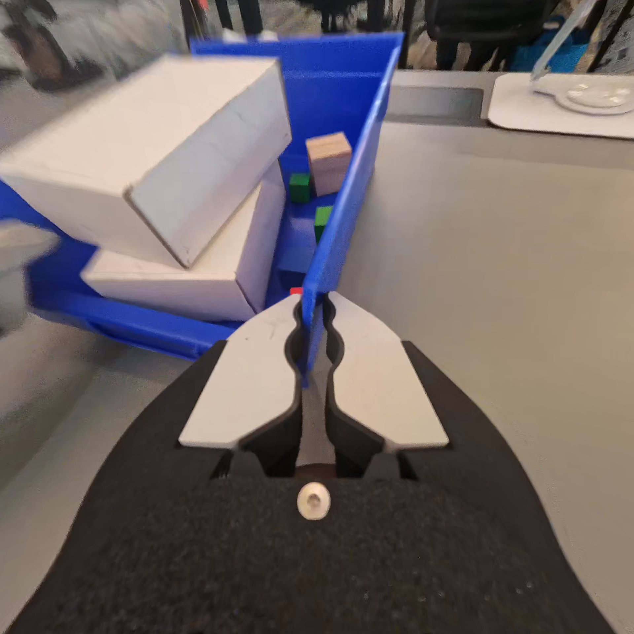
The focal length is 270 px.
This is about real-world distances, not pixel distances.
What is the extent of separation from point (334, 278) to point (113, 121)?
0.546 feet

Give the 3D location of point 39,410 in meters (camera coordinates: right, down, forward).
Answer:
(-0.197, 0.067, 0.189)

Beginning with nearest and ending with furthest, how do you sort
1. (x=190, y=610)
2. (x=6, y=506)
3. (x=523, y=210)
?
(x=190, y=610) → (x=6, y=506) → (x=523, y=210)

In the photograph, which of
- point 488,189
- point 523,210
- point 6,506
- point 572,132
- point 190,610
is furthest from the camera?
point 572,132

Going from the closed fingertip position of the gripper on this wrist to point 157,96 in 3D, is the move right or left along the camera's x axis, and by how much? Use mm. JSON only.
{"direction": "left", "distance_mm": 105}

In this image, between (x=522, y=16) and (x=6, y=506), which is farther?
(x=522, y=16)

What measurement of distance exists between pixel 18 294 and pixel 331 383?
20.8 cm

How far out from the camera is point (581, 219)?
234 millimetres

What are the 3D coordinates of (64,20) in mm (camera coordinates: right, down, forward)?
(-541, -636, 571)

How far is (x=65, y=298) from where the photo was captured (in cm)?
17.0

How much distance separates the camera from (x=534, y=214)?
24.3cm

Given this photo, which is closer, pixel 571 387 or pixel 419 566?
pixel 419 566

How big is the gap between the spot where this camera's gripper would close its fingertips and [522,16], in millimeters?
1853

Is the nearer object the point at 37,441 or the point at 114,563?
the point at 114,563

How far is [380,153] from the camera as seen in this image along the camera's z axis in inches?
12.69

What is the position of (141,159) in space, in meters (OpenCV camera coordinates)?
(-0.089, -0.080, 0.135)

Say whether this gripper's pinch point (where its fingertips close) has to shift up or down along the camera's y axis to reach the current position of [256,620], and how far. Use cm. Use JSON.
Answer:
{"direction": "down", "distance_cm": 5.2}

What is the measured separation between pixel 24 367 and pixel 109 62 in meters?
0.83

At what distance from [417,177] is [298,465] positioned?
0.978 ft

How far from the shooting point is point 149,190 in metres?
0.13

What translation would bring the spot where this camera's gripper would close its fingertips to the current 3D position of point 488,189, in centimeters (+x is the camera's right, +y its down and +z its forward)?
(17.4, -11.9, 12.5)

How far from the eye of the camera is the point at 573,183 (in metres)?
0.26

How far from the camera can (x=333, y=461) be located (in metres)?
0.15

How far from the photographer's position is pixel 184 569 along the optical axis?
41 mm

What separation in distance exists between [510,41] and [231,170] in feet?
5.93

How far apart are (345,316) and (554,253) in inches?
8.62

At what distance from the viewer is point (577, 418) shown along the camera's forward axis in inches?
5.99
